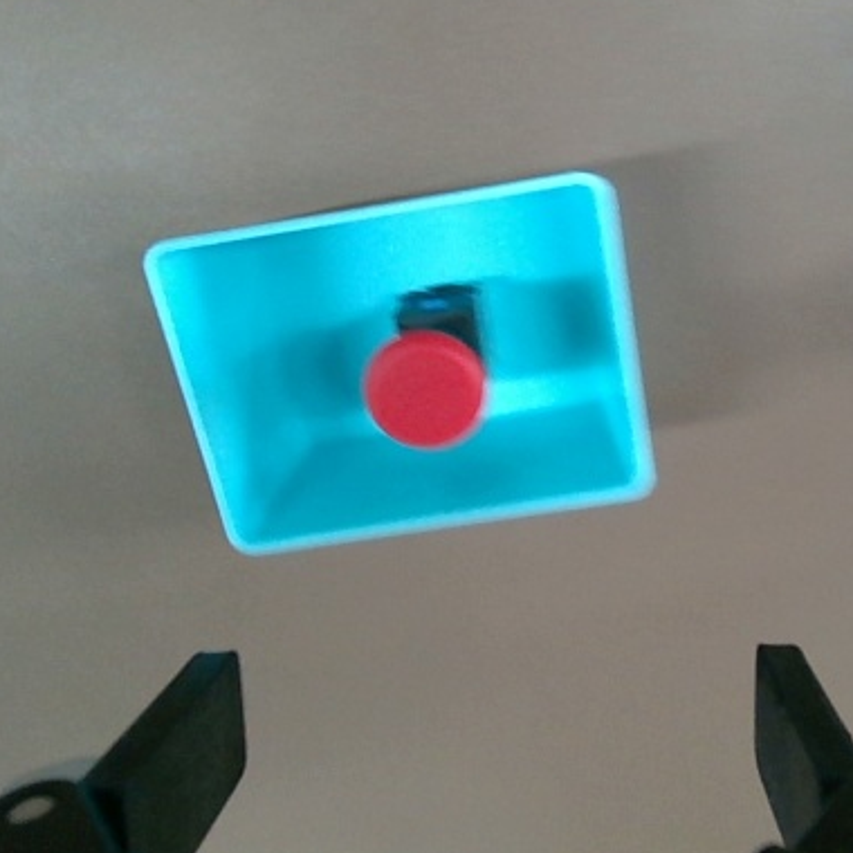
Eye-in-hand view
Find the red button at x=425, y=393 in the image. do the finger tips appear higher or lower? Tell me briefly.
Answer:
In the image, the finger tips appear lower than the red button at x=425, y=393.
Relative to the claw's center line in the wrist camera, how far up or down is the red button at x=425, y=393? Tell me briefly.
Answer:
You need 0.036 m up.
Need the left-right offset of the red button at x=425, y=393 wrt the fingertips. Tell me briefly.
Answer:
Looks like 0.031 m left.
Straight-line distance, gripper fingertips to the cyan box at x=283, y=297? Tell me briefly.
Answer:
Looks like 0.210 m.
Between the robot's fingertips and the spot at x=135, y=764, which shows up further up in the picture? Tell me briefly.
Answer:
The robot's fingertips are further up in the picture.
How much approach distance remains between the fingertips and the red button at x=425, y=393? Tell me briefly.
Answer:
About 0.107 m.
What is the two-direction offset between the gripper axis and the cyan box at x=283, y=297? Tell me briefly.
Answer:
Shift 0.096 m left and 0.063 m up.
